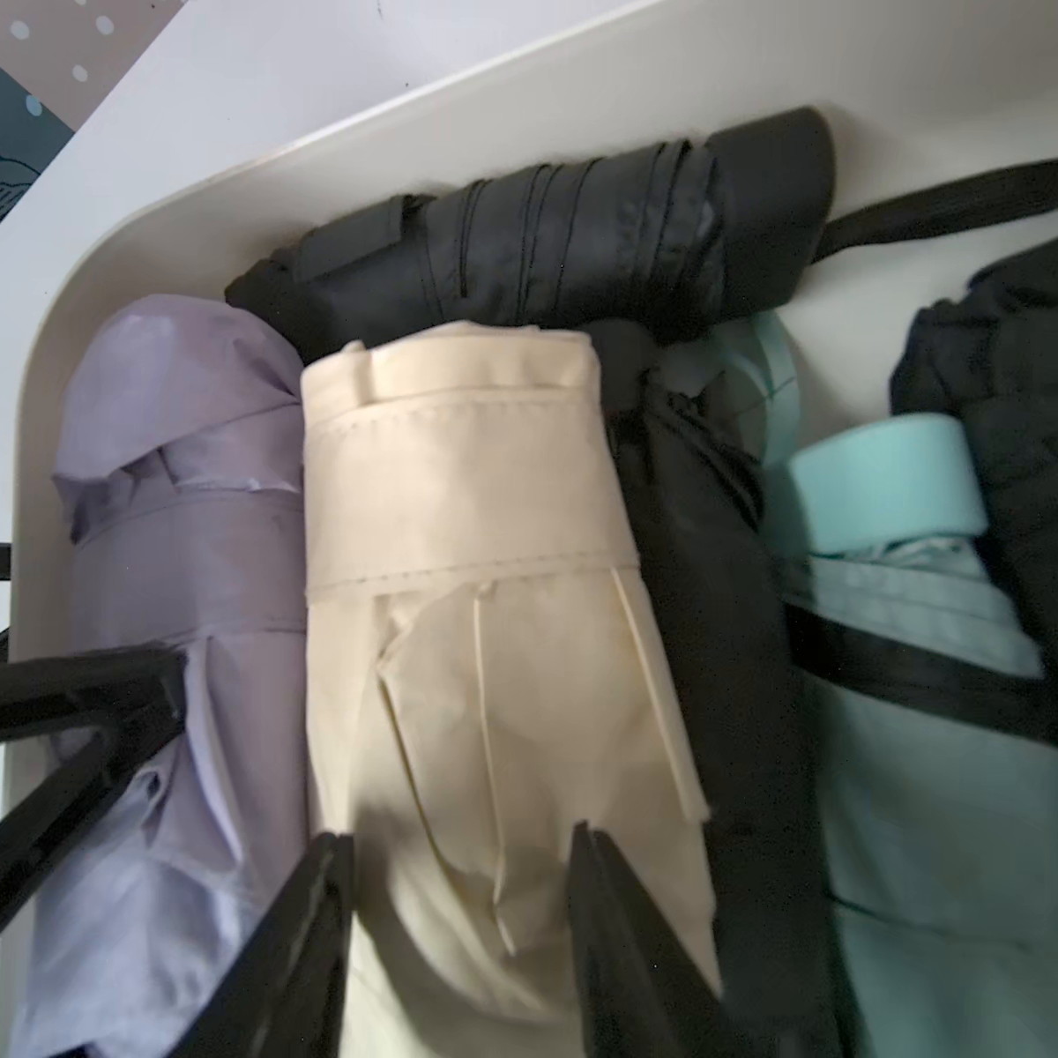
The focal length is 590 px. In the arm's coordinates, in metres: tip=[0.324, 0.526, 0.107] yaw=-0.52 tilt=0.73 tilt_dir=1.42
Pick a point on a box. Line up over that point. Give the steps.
Box: at (34, 385)
Where the gripper would land: (457, 860)
Error right in the image ≈ -0.131 m
Error up in the image ≈ 0.100 m
Image right, in the arm's axes = (cos(yaw), sin(yaw)) = (cos(-0.52), sin(-0.52)) = (0.868, -0.497)
Image up, in the arm's axes = (-sin(yaw), cos(yaw)) = (0.497, 0.868)
Move = error right × image right + error up × image up = -0.131 × (0.868, -0.497) + 0.100 × (0.497, 0.868) = (-0.064, 0.152) m
Target = tip + move = (0.324, 0.526) + (-0.064, 0.152) = (0.260, 0.678) m
Distance to move = √((-0.064)² + 0.152²) = 0.165 m
Lined up before moving (within 0.02 m)? 0.165 ≥ 0.02, so no
